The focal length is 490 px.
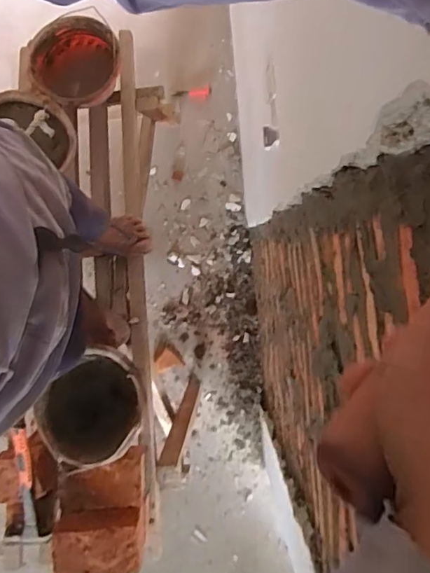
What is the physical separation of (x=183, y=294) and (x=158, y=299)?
108 millimetres

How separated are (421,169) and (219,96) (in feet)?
5.812

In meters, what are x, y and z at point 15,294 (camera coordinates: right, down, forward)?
(-0.136, 0.002, 0.343)

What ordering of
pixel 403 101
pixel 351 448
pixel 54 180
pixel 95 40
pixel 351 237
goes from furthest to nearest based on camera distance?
pixel 95 40 → pixel 351 237 → pixel 54 180 → pixel 403 101 → pixel 351 448

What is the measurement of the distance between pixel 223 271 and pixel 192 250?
0.158 metres

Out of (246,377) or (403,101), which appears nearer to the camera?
(403,101)

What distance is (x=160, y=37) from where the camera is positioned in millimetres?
1914

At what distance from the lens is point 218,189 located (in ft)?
6.920

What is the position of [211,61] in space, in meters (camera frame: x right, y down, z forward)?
(-0.015, -0.982, 1.980)

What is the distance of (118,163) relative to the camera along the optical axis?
6.663 feet

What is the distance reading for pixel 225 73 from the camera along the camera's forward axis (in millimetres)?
2029

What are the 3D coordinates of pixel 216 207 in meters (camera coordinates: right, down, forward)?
(0.007, -0.356, 2.122)

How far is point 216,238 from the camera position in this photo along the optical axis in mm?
2140

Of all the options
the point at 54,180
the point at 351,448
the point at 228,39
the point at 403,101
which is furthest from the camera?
the point at 228,39

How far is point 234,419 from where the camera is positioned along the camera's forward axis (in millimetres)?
2166

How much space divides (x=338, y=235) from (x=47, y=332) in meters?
0.480

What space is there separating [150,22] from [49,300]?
6.070ft

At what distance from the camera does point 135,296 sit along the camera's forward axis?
136.6 centimetres

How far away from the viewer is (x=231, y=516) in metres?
2.166

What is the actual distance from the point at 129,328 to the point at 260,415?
3.261 feet

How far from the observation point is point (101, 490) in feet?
4.176

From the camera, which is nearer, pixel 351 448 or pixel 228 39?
pixel 351 448

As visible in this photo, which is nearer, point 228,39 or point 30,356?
point 30,356
